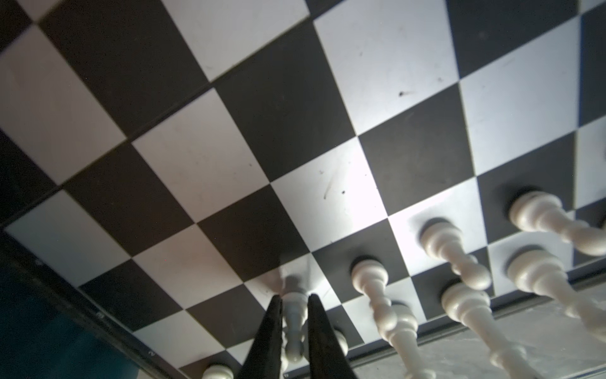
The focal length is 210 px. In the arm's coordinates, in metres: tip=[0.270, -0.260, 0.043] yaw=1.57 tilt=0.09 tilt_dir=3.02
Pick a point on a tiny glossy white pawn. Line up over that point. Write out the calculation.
Tiny glossy white pawn: at (440, 238)
Going straight down, the gripper lands at: (293, 308)
Error right in the picture ≈ 0.059 m
Error up in the picture ≈ 0.032 m
Picture right, in the arm's axes = (cos(yaw), sin(yaw)) = (cos(1.57), sin(1.57)) = (0.001, 1.000)
Picture up, in the arm's axes = (-sin(yaw), cos(yaw)) = (-1.000, 0.001)
Move = error right × picture right + error up × picture up = 0.059 × (0.001, 1.000) + 0.032 × (-1.000, 0.001) = (-0.032, 0.059) m
New position = tip + move = (0.270, -0.260) + (-0.032, 0.059) = (0.238, -0.201) m
Distance to move = √((-0.032)² + 0.059²) = 0.067 m
Lined up to begin with (within 0.02 m)? 0.067 ≥ 0.02, so no
